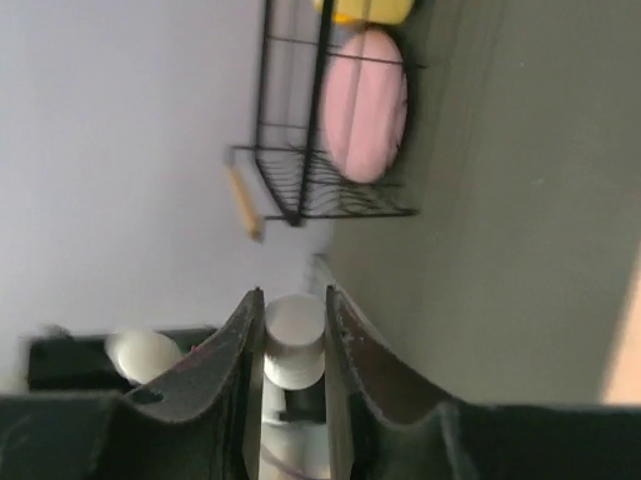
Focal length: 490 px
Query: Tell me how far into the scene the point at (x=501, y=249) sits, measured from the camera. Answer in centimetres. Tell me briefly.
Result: From the lens, the point at (x=501, y=249) is about 46.4 cm away.
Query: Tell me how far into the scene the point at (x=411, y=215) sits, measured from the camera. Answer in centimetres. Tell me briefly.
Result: From the lens, the point at (x=411, y=215) is about 60.7 cm away.
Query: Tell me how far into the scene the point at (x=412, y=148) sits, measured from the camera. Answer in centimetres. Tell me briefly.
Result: From the lens, the point at (x=412, y=148) is about 59.9 cm away.
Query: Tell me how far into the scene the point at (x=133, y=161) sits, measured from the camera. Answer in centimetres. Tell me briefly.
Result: From the lens, the point at (x=133, y=161) is about 74.7 cm away.
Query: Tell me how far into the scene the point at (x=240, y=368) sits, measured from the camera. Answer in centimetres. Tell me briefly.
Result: From the lens, the point at (x=240, y=368) is about 9.5 cm away.
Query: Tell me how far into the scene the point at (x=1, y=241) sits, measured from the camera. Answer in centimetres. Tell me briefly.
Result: From the lens, the point at (x=1, y=241) is about 73.3 cm away.
